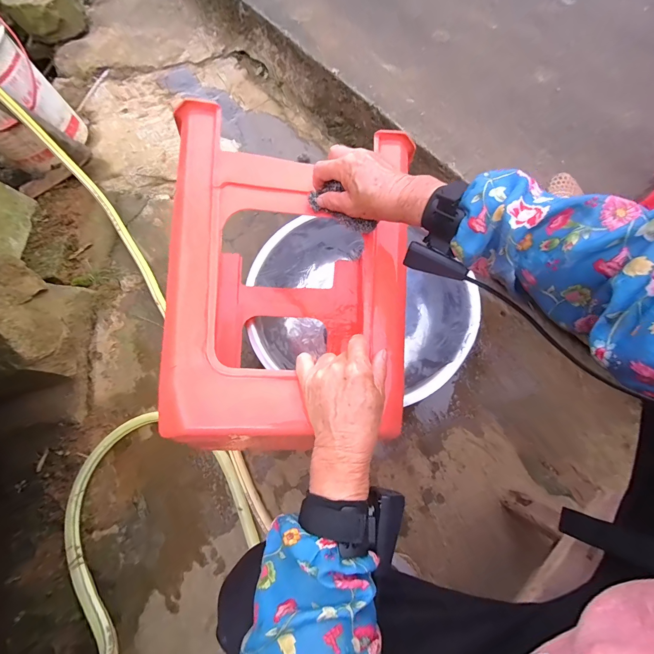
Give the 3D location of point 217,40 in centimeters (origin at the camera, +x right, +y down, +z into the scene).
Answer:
(-43.4, -113.2, 127.9)

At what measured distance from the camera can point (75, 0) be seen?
4.384 feet

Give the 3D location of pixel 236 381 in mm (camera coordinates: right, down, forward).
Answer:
(-96, 58, 345)

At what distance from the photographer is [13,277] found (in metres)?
0.612

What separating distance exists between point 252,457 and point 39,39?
1.877 meters

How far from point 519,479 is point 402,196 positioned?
67.9 centimetres

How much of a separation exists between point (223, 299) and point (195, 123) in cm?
34.3

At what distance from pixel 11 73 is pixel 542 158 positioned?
4.681 feet

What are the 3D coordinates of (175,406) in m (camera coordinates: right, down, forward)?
(-0.154, 0.082, 0.330)

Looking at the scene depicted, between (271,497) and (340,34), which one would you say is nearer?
(271,497)

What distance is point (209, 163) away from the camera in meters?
0.424

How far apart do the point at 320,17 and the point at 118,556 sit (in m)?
1.579

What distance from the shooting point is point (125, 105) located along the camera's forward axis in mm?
1216

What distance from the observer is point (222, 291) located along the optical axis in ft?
2.356

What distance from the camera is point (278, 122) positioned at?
111.3 centimetres

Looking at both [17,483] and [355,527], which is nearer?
[355,527]

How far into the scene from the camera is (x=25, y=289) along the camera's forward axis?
632 millimetres

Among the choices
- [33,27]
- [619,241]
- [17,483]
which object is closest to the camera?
[619,241]

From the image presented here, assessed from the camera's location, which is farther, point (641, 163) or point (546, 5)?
point (546, 5)

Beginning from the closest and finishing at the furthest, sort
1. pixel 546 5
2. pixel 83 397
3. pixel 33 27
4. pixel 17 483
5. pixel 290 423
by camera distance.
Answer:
pixel 290 423 < pixel 17 483 < pixel 83 397 < pixel 546 5 < pixel 33 27

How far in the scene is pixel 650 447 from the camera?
0.384 metres

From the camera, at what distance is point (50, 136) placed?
94.4 centimetres

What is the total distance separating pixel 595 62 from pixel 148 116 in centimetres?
143.2
